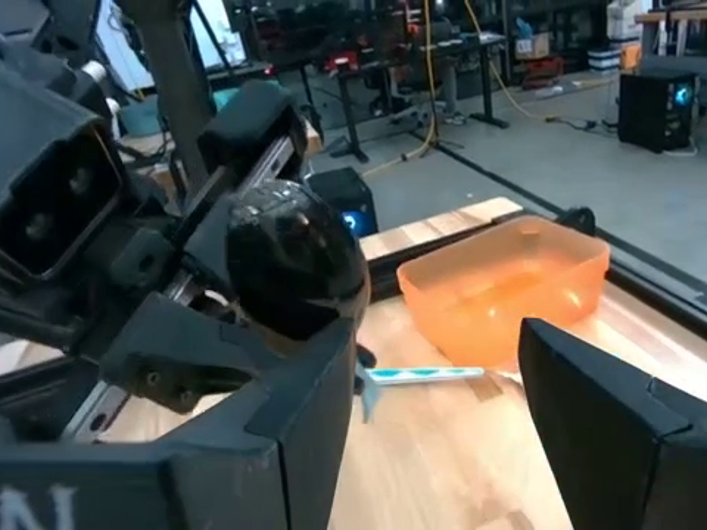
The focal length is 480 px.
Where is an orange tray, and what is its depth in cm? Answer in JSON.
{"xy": [525, 270], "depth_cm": 56.7}
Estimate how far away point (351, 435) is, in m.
0.394
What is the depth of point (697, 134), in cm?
331.5
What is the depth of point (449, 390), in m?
0.420
